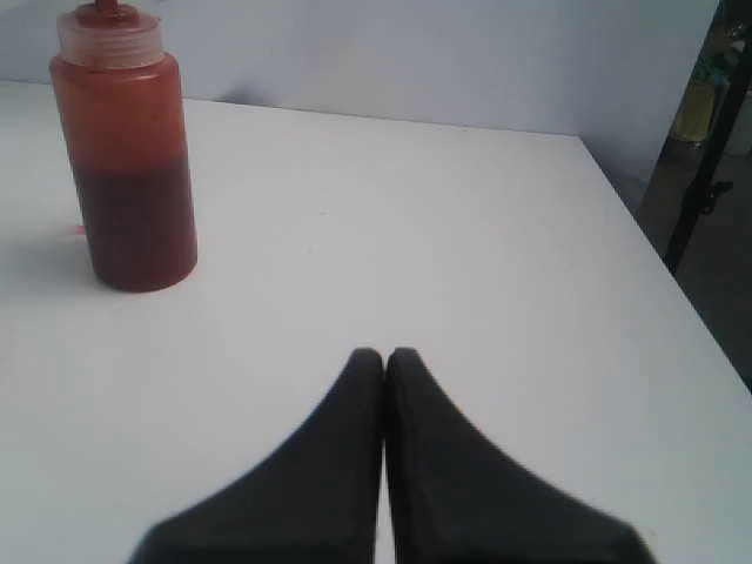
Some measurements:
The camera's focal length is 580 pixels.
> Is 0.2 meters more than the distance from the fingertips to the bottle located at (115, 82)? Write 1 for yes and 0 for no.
0
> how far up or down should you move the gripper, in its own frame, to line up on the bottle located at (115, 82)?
up: 0.051 meters
